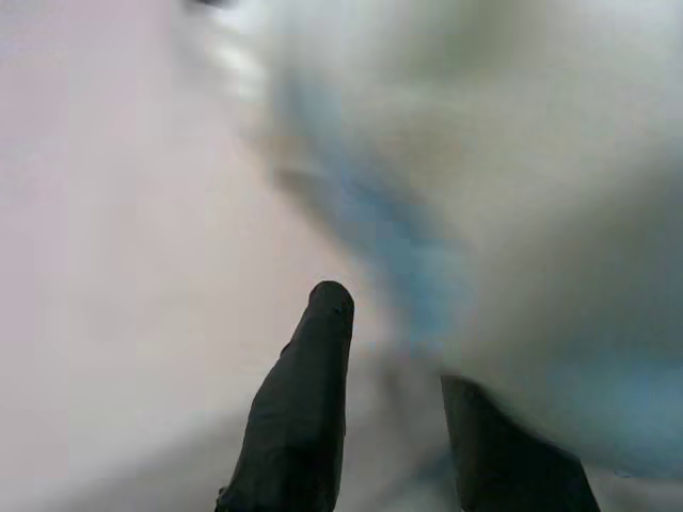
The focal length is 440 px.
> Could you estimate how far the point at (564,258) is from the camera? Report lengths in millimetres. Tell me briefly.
The z-distance from the camera to the point at (564,258) is 80 mm.
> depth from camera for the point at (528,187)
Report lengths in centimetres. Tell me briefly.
The camera sees the point at (528,187) at a depth of 9.3 cm.
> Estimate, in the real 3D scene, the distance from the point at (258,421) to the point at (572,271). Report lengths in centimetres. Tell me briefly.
Straight-line distance, the point at (258,421) to the point at (572,271): 6.0 cm.
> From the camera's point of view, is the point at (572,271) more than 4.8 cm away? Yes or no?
Yes.
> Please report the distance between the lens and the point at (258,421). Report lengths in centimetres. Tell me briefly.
The range from the camera to the point at (258,421) is 6.6 cm.
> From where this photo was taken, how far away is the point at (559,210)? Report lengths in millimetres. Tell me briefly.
The range from the camera to the point at (559,210) is 85 mm.
